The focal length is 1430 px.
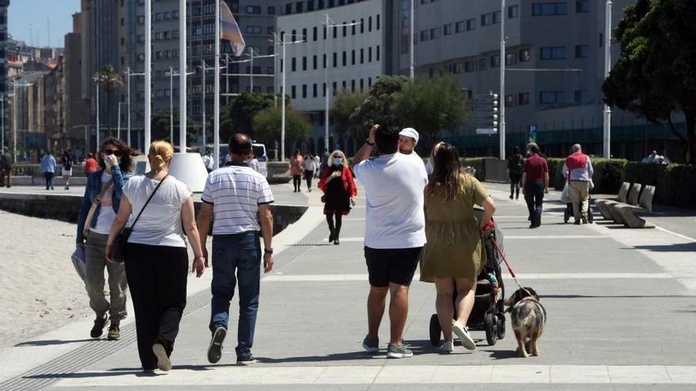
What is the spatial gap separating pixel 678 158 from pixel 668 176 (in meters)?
27.9

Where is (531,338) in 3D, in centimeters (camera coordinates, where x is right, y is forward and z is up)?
(128, 995, -100)

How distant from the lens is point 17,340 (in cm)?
1270

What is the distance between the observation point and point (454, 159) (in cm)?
1034

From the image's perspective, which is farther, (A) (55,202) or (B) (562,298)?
(A) (55,202)

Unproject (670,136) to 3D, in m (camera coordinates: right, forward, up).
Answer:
(15.03, 66.62, 2.77)

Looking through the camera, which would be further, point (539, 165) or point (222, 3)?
point (222, 3)

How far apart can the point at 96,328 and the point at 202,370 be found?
2443 millimetres

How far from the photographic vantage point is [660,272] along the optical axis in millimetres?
17234

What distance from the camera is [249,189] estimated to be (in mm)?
9984

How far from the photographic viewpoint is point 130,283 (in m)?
9.91

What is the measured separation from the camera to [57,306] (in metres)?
16.4

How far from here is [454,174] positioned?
10.3 meters

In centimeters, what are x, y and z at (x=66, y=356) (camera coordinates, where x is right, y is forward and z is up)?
(-212, 1076, -122)

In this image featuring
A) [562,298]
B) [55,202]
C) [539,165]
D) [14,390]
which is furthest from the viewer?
[55,202]

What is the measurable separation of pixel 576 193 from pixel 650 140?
4188 cm

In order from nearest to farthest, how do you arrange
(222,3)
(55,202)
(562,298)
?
(562,298), (55,202), (222,3)

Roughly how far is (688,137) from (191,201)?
1381 inches

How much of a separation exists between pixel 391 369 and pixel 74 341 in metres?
3.37

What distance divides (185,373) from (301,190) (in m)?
46.2

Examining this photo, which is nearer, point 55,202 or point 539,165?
point 539,165

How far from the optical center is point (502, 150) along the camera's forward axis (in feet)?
246

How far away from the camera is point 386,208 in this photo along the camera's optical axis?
10055 millimetres
